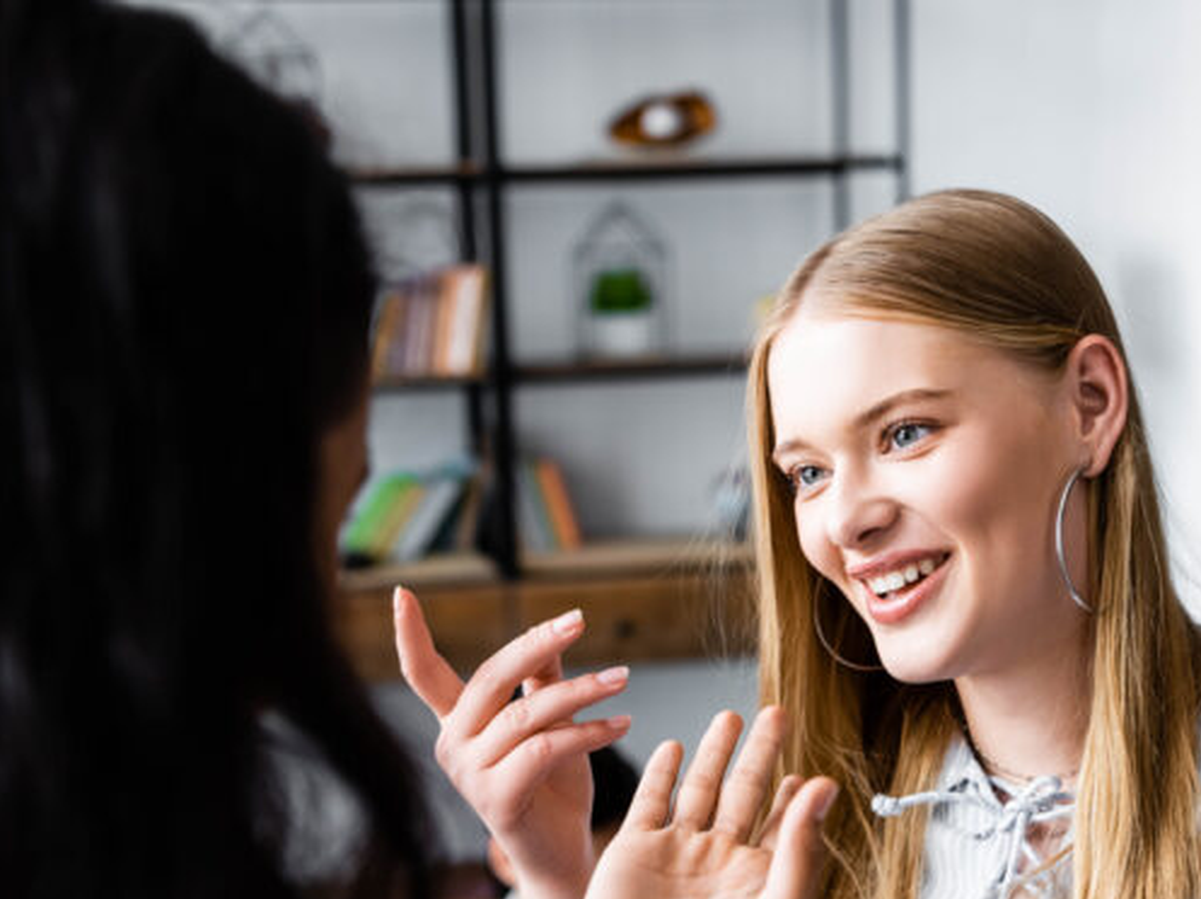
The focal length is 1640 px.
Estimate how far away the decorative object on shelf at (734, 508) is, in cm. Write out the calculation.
Edge pixels: (735, 465), (734, 541)
Actual span: about 18.2 cm
Span in pixels = sqrt((735 - 734)^2 + (541 - 465)^2) = 76 px
Depth = focal length * actual span / span in pixels = 1640 * 18.2 / 76 = 392.7 cm
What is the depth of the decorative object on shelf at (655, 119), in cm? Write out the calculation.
Edge pixels: (605, 131), (717, 113)
Actual span: about 26.8 cm
Span in pixels = sqrt((717 - 605)^2 + (131 - 113)^2) = 113 px
Depth = focal length * actual span / span in pixels = 1640 * 26.8 / 113 = 389.0 cm
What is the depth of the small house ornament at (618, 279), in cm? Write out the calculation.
Edge pixels: (620, 200), (620, 358)
Actual span: about 39.7 cm
Span in pixels = 358 - 200 = 158 px
Depth = focal length * actual span / span in pixels = 1640 * 39.7 / 158 = 412.1 cm
